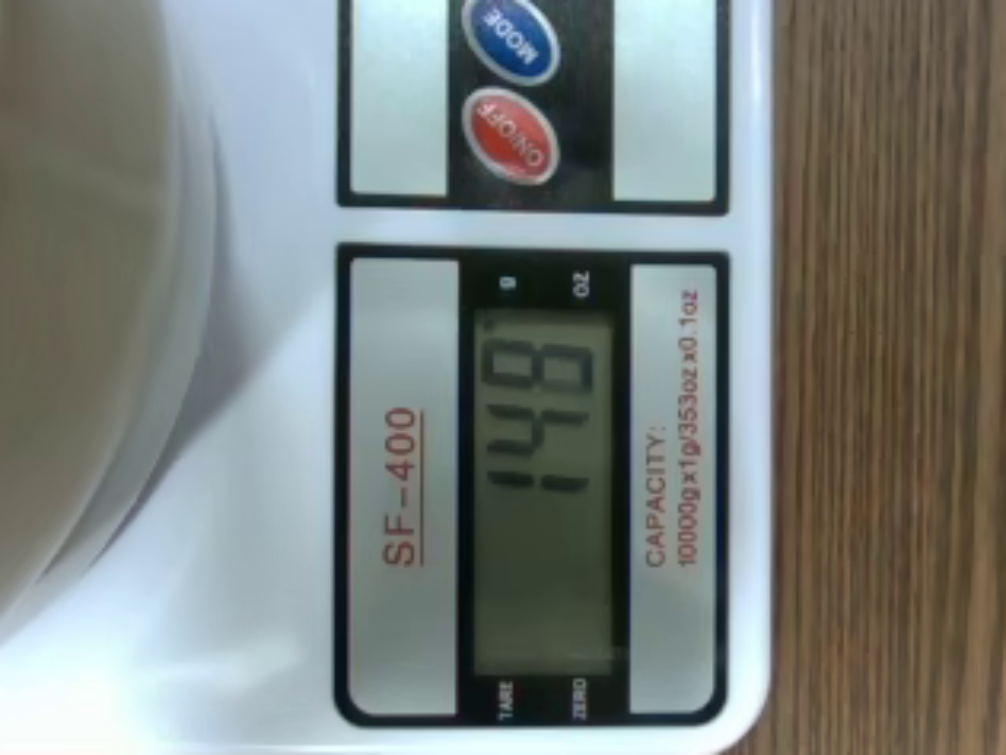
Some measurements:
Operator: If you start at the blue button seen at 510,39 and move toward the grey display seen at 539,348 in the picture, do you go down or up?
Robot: Down.
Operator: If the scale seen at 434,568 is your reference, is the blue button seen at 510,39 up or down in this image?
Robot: Up.
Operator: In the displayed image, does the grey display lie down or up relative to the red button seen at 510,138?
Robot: Down.
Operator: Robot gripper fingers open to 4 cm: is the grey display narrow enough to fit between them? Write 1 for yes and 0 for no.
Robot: 1
